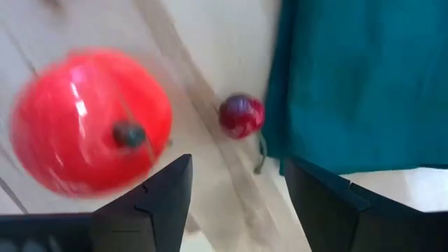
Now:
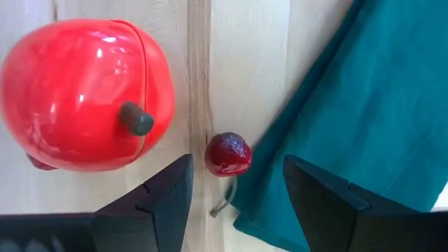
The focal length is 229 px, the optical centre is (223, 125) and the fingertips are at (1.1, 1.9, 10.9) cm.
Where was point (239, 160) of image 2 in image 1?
[250, 117]
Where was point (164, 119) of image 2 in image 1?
[165, 113]
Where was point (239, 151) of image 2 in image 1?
[248, 110]
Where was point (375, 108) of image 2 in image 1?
out of view
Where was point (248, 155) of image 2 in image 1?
[259, 109]
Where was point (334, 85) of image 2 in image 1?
out of view
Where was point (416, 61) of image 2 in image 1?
out of view
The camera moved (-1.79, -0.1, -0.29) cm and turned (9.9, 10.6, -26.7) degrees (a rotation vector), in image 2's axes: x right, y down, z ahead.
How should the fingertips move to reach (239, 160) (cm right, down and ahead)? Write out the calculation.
Match in image 1: (250, 117)
Lens distortion: small
Corrected for the turn = (250, 117) rotated by (-9.9, -10.6, 26.7) degrees = (201, 159)
Parallax in x = 201 - 239 = -38 px
Pixels from centre = 201 - 223 = -22 px
Depth = (focal length * move right - pixels from centre * move ahead) / parallax = (229 * (-1.79) - (-22) * (-0.29)) / (-38) = (-409.91 - 6.38) / (-38) = -416.29 / (-38) = 11.0 cm
Right of the camera = (x - centre x) * depth / focal length = (239 - 223) * 11.0 / 229 = 0.8 cm
Down from the camera = (y - centre y) * depth / focal length = (160 - 125) * 11.0 / 229 = 1.7 cm
Offset = (right, down, depth) - fingertips = (0.8, 1.7, 11.0) - (1.1, 1.9, 10.9) = (-0.3, -0.2, 0.1) cm
Between the fingers? yes
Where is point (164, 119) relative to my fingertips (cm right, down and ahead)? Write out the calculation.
Match in image 1: (165, 113)
Lens distortion: small
Corrected for the turn = (165, 113) rotated by (-9.9, -10.6, 26.7) degrees = (122, 115)
Parallax in x = 122 - 164 = -42 px
Pixels from centre = 122 - 223 = -101 px
Depth = (focal length * move right - pixels from centre * move ahead) / parallax = (229 * (-1.79) - (-101) * (-0.29)) / (-42) = (-409.91 - 29.29) / (-42) = -439.2 / (-42) = 10.5 cm
Right of the camera = (x - centre x) * depth / focal length = (164 - 223) * 10.5 / 229 = -2.7 cm
Down from the camera = (y - centre y) * depth / focal length = (119 - 125) * 10.5 / 229 = -0.3 cm
Offset = (right, down, depth) - fingertips = (-2.7, -0.3, 10.5) - (1.1, 1.9, 10.9) = (-3.8, -2.2, -0.4) cm
Between the fingers? no
